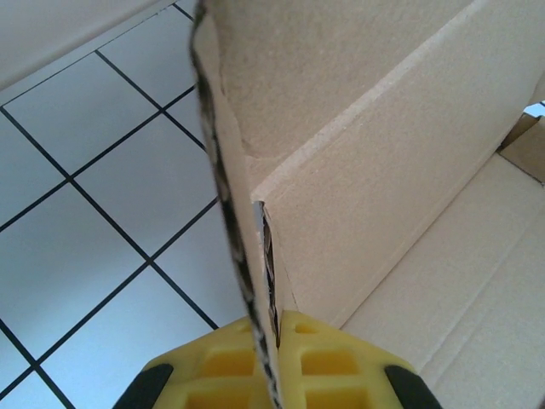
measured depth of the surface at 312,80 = 7.7 centimetres
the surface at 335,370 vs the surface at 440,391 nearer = the surface at 335,370
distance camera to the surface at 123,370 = 23.2 centimetres
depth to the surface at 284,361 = 6.5 centimetres
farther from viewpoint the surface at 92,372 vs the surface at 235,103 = the surface at 92,372
